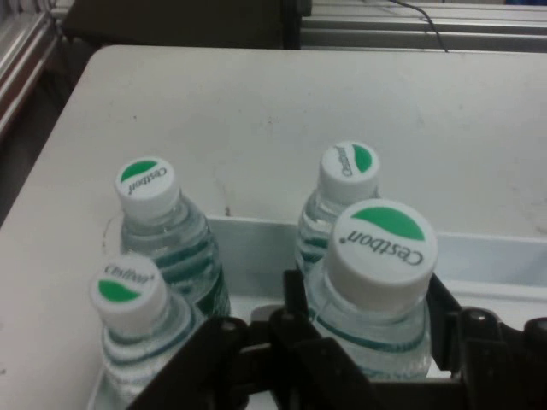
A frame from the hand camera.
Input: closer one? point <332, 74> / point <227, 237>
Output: point <227, 237>
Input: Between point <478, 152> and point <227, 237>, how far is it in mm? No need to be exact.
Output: 288
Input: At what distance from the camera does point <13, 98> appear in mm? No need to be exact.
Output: 701
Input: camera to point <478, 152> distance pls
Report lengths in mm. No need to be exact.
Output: 533
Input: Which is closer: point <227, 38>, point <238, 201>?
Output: point <238, 201>
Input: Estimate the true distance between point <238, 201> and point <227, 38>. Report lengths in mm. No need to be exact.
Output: 319
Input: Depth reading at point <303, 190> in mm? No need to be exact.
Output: 512
